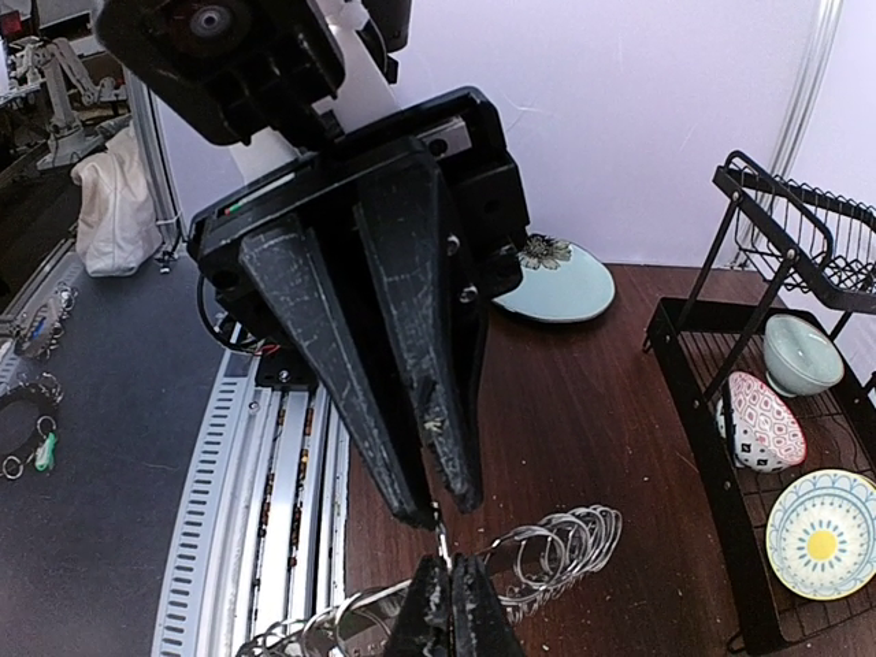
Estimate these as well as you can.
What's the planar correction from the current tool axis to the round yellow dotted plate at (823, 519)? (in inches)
right 14.3; down 8.3
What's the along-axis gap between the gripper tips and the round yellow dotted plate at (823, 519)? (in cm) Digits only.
15.4
